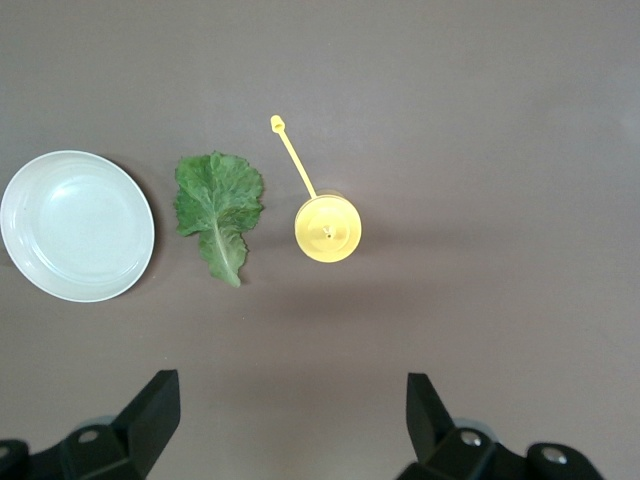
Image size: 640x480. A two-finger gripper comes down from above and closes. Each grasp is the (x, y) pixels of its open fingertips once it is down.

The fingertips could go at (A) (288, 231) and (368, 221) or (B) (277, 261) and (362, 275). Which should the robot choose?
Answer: A

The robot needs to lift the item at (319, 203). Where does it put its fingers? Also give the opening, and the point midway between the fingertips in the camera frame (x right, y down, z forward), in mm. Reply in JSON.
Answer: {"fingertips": [[287, 231], [370, 222]], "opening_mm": 81, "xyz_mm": [6, -14, 375]}

